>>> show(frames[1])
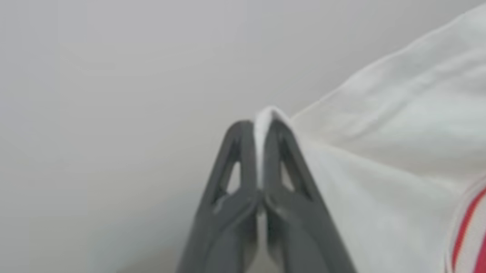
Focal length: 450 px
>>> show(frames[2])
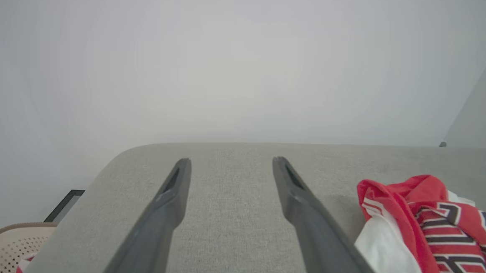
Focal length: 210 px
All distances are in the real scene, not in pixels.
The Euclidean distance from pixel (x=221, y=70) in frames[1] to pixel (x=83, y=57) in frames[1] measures 0.145 m.
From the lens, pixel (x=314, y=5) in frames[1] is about 0.453 m away.
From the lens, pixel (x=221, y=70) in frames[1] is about 0.491 m away.
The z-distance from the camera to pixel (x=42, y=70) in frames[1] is 0.456 m.
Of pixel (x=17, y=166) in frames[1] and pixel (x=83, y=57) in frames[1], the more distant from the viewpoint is pixel (x=17, y=166) in frames[1].
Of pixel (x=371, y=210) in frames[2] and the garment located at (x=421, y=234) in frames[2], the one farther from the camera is pixel (x=371, y=210) in frames[2].
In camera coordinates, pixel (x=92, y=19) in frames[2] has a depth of 0.450 m.
